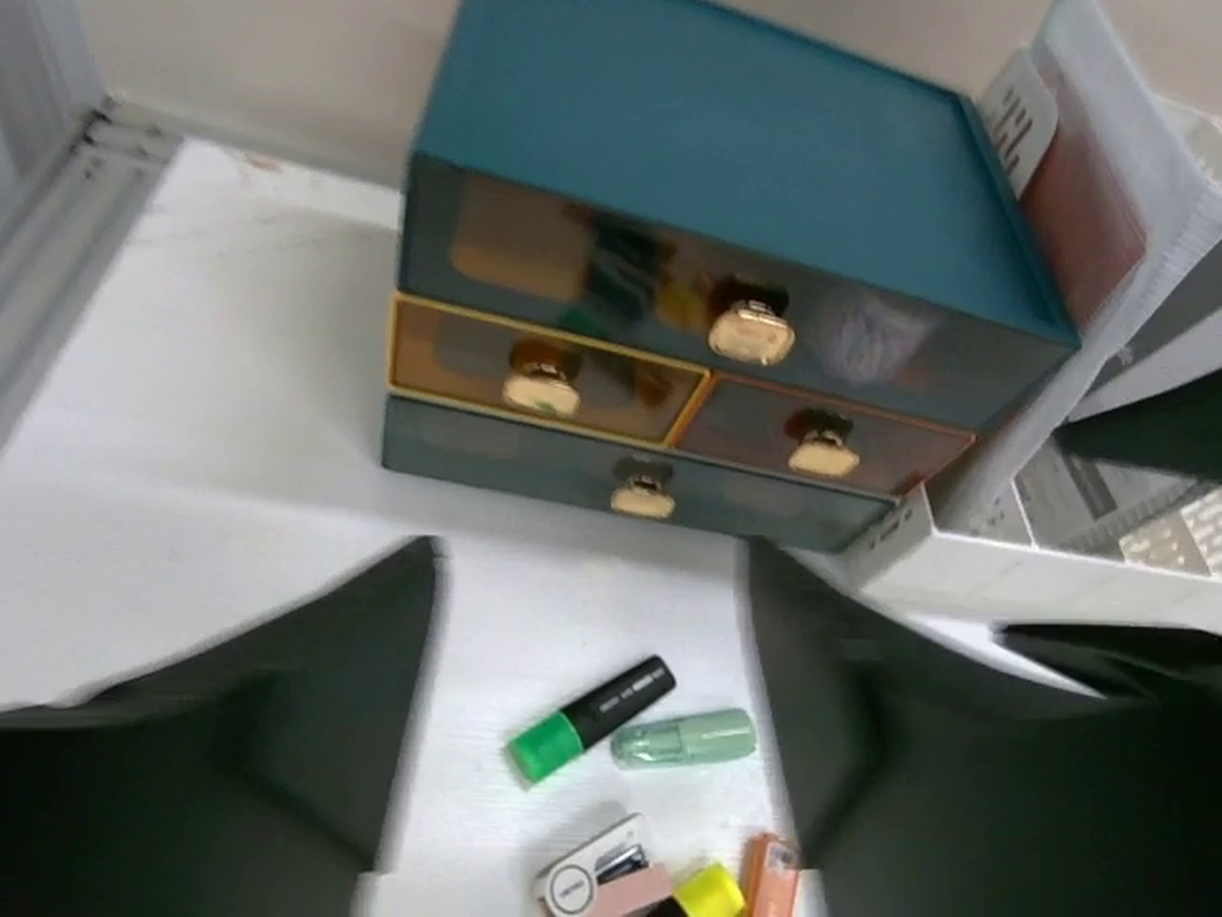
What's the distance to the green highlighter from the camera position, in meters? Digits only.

0.412

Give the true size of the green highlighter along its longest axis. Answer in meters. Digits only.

0.105

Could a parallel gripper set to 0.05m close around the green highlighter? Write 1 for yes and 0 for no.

1

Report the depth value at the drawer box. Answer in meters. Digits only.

0.350

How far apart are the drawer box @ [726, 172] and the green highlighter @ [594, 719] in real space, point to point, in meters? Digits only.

0.291

